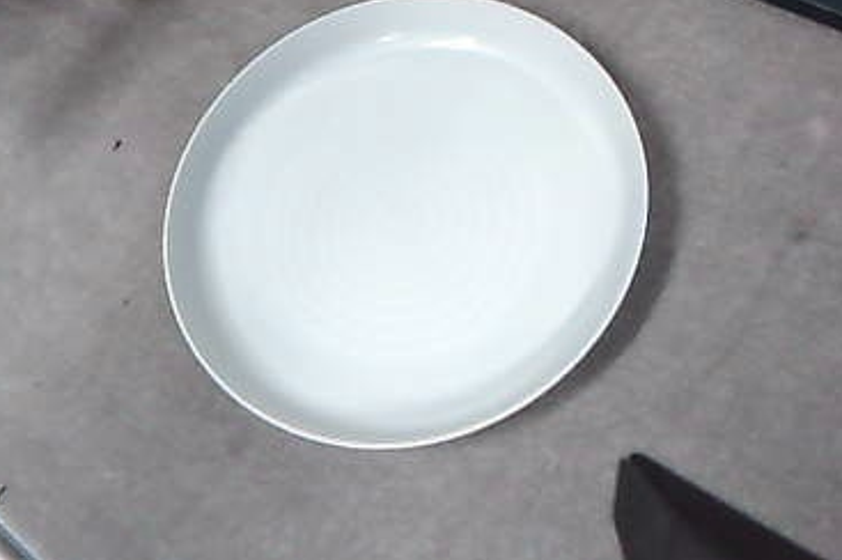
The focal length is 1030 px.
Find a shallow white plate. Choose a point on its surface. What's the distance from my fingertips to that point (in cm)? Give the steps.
Where the fingertips would meet: at (292, 490), depth ≈ 12.3 cm
Shallow white plate: at (407, 216), depth ≈ 39.9 cm
Ahead = object depth - fingertip depth = 39.9 - 12.3 = 27.6 cm
Right of the fingertips ≈ 4.7 cm
Down from the fingertips ≈ -4.0 cm
Distance = √(ahead² + right² + down²) = √(27.6² + 4.7² + (-4.0)²) = 28.3 cm
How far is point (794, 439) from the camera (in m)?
0.329
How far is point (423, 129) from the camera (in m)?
0.411
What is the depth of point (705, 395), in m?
0.343
